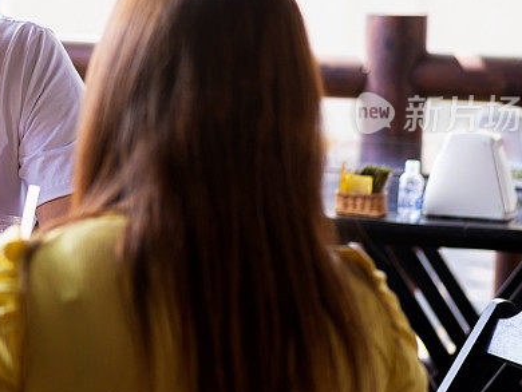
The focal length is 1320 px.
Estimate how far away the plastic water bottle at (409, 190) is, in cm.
280.1
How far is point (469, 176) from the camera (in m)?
2.732
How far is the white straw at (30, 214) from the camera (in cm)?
157.2
